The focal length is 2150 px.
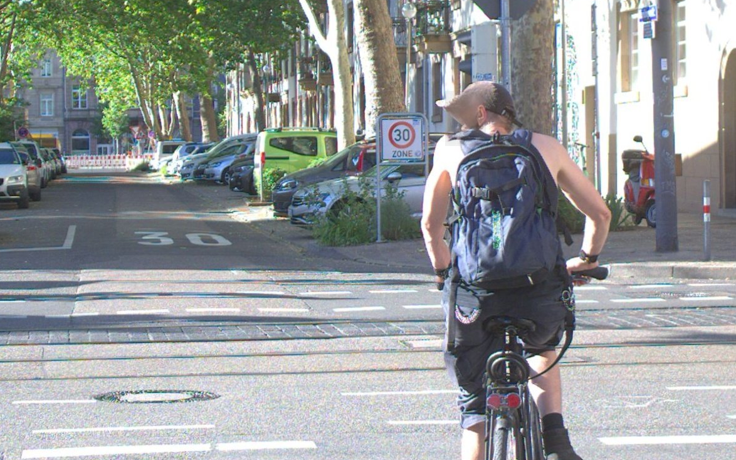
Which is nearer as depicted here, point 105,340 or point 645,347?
point 645,347

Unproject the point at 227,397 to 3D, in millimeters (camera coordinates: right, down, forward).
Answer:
(-877, 1046, 13478)

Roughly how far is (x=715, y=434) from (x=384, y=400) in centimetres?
229

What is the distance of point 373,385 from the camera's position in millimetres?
14215

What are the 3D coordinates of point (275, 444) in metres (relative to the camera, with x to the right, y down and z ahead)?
(-0.48, 1.12, 11.28)

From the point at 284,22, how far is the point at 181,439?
6313cm

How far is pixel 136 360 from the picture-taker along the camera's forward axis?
636 inches

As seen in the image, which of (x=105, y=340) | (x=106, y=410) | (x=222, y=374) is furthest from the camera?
(x=105, y=340)

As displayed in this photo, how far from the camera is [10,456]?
10.9 m

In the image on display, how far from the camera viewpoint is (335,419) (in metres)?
12.4

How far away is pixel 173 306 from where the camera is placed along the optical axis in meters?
21.5

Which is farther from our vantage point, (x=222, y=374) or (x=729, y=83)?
(x=729, y=83)

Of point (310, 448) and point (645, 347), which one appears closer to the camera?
point (310, 448)

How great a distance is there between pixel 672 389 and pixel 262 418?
2.90 meters

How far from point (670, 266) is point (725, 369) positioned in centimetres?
1061

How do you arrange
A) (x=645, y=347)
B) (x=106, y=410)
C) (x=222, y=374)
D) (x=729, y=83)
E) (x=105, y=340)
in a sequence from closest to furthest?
(x=106, y=410) < (x=222, y=374) < (x=645, y=347) < (x=105, y=340) < (x=729, y=83)

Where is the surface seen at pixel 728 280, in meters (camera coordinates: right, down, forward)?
(4.20, 0.59, 25.14)

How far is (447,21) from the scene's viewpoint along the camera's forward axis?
208 ft

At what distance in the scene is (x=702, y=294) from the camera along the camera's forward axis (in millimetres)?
22863

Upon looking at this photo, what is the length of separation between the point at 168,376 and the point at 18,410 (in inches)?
97.0

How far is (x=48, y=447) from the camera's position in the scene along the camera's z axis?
1130 centimetres

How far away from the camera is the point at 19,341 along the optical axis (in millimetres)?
18048

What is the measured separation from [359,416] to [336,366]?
10.3ft
